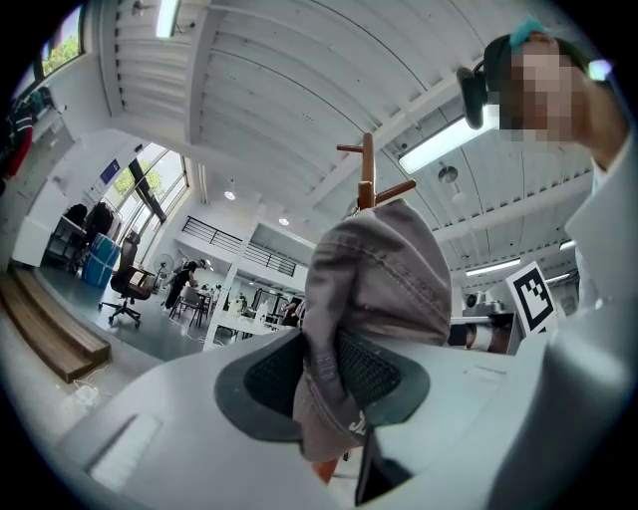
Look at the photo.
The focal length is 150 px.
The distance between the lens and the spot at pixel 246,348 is 65 millimeters.
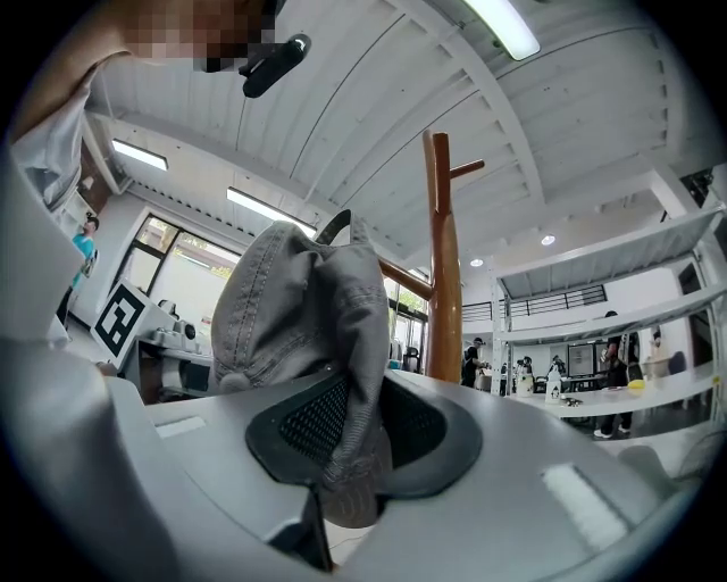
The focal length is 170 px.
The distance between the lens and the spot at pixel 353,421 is 86 millimeters.
